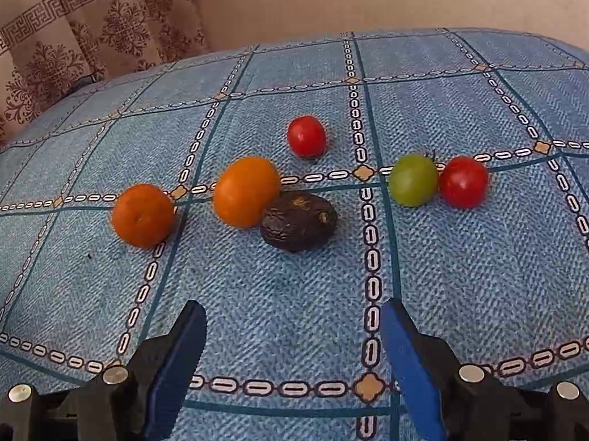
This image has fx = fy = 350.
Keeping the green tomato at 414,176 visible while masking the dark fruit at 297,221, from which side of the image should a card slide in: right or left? left
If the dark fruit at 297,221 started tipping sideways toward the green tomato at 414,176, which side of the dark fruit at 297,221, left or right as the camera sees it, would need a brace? right
